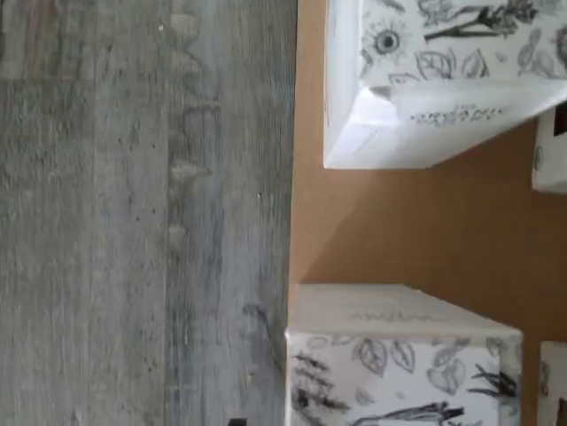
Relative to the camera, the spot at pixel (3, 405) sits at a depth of 39 cm.
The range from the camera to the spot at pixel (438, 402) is 14 cm.
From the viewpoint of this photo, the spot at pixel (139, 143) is 40 cm away.
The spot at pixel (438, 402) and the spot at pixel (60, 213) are 34 cm apart.
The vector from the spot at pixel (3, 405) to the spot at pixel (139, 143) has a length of 22 cm.
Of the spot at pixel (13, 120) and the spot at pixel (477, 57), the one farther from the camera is the spot at pixel (13, 120).
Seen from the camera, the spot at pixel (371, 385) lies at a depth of 14 cm.
